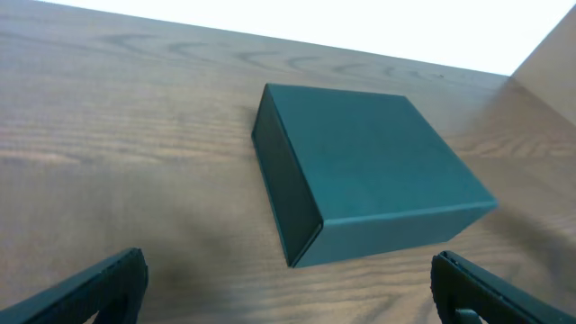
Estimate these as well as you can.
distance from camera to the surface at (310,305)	25 centimeters.
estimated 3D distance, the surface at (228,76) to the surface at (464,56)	69 centimeters.
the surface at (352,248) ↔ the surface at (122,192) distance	22 centimeters.
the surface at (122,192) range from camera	27 centimeters.
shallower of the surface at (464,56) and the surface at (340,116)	The surface at (340,116).
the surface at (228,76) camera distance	46 centimeters.
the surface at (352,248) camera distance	27 centimeters.
